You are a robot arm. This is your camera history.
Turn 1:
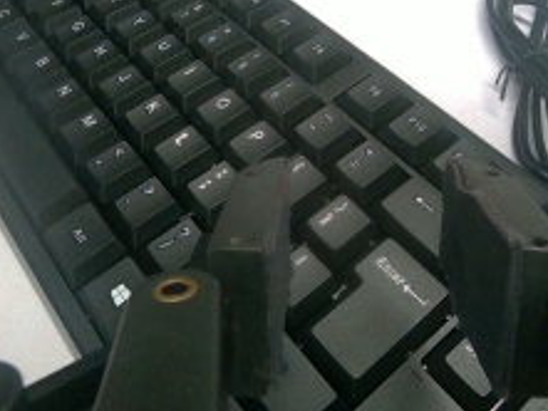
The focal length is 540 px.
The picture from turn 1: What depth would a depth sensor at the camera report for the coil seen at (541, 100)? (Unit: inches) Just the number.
7.4

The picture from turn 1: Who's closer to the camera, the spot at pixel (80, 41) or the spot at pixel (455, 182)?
spot at pixel (455, 182)

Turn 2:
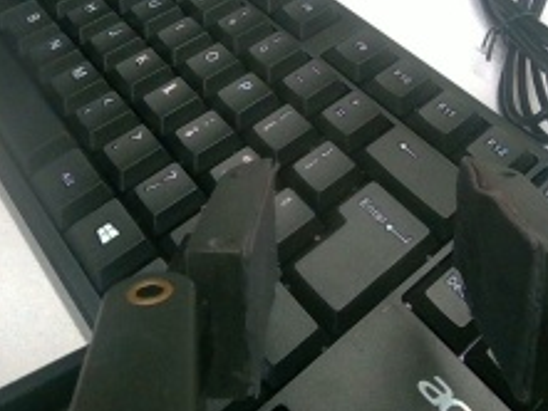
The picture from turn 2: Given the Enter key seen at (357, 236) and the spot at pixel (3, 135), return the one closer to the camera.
Enter key seen at (357, 236)

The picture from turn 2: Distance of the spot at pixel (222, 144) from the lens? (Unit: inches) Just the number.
6.3

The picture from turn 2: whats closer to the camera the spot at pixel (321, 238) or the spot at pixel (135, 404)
spot at pixel (135, 404)

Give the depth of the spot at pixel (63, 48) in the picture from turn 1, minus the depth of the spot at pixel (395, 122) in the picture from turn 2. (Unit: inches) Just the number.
1.8

